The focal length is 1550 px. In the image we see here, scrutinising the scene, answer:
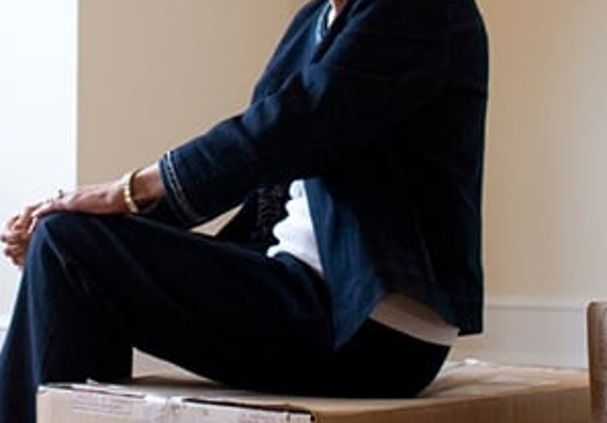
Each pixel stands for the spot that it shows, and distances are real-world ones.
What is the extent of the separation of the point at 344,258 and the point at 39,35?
2216 millimetres

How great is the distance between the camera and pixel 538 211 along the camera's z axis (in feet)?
14.3

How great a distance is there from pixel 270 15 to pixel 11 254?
8.64ft

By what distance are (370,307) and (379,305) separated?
0.02 m

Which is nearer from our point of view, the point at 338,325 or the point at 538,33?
the point at 338,325

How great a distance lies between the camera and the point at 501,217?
442 centimetres

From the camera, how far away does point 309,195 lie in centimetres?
175

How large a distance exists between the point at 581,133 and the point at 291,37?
2482mm

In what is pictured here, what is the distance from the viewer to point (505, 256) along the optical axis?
441 centimetres

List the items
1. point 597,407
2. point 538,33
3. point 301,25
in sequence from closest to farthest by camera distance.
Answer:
point 597,407
point 301,25
point 538,33

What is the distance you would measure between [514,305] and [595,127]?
55cm

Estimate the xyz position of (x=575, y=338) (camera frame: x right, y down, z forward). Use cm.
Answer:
(75, 35, 429)

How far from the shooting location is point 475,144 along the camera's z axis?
1.75m

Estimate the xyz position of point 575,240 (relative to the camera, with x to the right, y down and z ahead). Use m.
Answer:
(0.75, 0.08, 4.32)

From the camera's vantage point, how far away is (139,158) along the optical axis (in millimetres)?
3832

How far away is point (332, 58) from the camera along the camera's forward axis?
166cm

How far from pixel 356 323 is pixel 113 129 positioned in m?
2.21

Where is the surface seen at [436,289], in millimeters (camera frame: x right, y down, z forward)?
(143, 84, 1677)

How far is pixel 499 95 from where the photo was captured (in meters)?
4.44

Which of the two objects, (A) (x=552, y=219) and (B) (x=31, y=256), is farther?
(A) (x=552, y=219)

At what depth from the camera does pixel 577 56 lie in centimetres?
434

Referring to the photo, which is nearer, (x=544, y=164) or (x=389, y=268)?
(x=389, y=268)

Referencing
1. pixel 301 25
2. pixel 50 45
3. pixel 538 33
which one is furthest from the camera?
pixel 538 33
